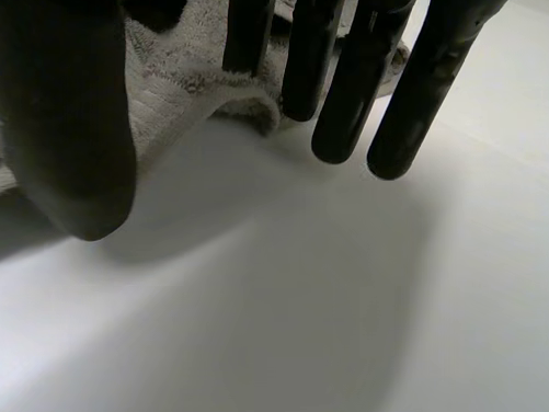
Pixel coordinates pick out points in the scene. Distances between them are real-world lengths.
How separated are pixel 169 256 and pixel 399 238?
10.4 centimetres

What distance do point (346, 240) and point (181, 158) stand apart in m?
0.089

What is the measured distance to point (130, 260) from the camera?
172 mm

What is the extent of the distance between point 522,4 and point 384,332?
0.524 metres

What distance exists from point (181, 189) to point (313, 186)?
6.4 cm

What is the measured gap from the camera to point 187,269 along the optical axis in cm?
17.4

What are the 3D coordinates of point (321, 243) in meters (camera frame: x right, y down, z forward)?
(0.020, 0.017, 0.192)

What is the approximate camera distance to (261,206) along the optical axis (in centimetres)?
19.9

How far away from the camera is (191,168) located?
208 mm

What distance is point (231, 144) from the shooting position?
0.221 meters

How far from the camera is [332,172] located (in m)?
0.221

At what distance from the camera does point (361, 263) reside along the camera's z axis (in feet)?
0.623

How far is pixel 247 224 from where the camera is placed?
0.631 feet

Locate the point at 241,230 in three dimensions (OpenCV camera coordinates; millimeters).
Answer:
(-15, 11, 189)

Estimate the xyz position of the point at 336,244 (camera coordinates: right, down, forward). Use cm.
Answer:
(2.7, 1.7, 19.3)

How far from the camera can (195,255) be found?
178mm
